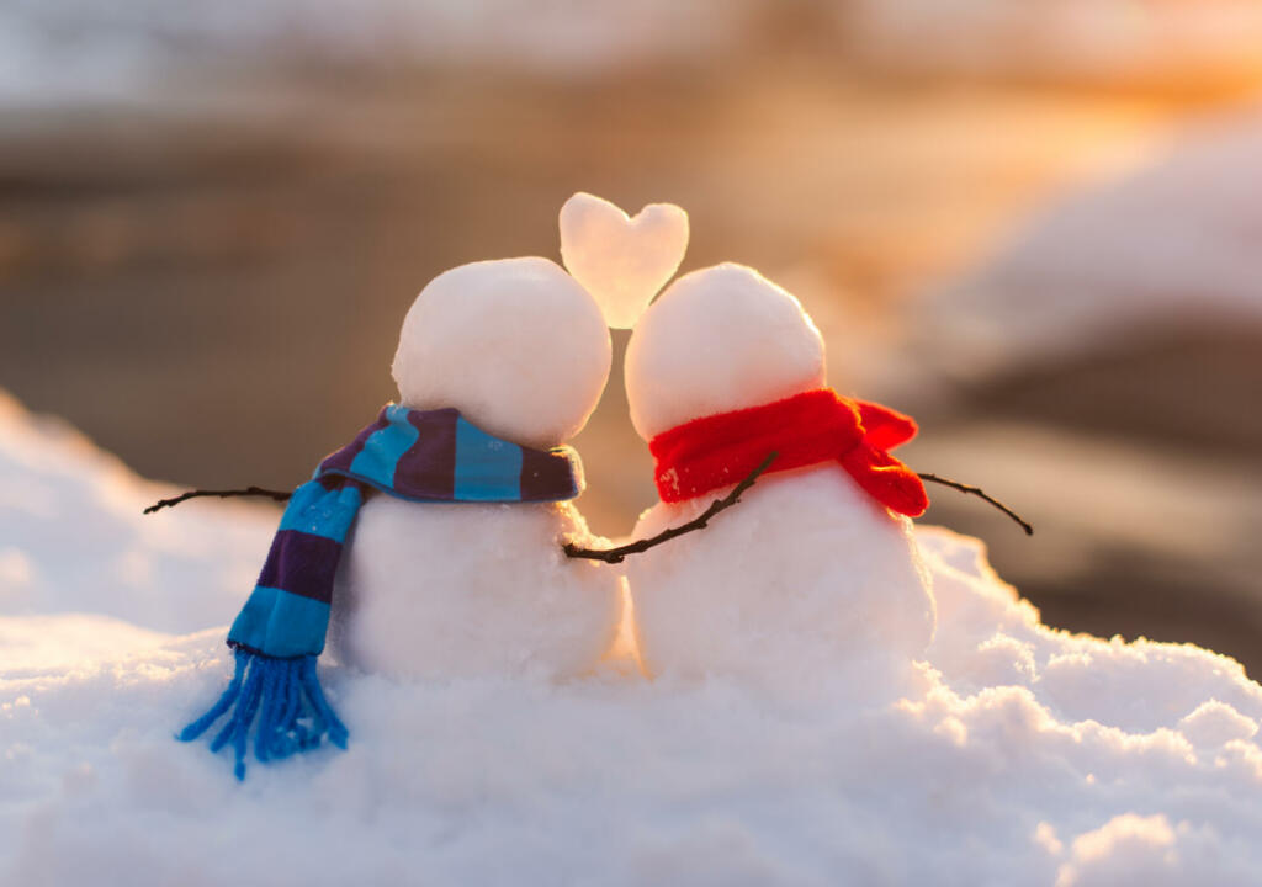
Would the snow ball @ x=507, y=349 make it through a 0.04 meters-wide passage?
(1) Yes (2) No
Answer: (2) No
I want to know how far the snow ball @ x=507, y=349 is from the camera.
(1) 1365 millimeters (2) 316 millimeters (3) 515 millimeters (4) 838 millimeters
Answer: (3) 515 millimeters
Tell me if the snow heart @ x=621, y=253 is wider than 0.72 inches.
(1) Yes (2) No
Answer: (1) Yes
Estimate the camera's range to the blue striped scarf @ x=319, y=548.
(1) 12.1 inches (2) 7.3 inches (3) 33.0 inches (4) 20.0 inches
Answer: (4) 20.0 inches
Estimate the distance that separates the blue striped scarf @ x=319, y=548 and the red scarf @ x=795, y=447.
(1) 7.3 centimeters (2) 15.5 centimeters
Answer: (2) 15.5 centimeters
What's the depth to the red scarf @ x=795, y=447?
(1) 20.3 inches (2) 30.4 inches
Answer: (1) 20.3 inches
